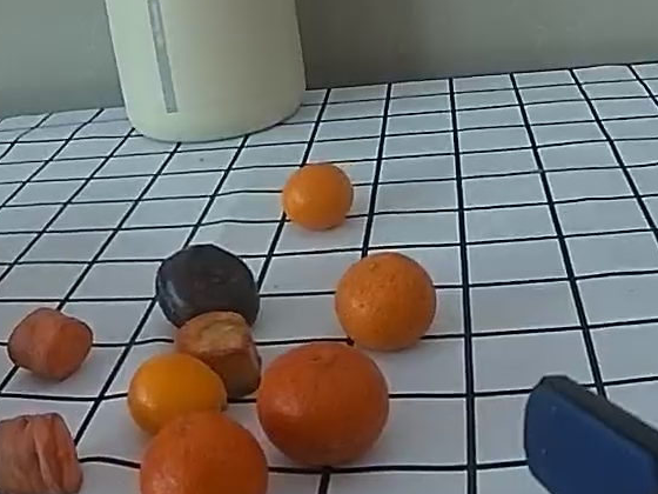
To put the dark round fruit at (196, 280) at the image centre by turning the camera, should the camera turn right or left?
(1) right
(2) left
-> 2
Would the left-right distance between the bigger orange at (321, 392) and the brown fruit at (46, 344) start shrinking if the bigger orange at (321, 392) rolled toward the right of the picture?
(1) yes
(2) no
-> 2
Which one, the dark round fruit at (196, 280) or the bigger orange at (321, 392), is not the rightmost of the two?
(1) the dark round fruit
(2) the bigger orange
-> 1
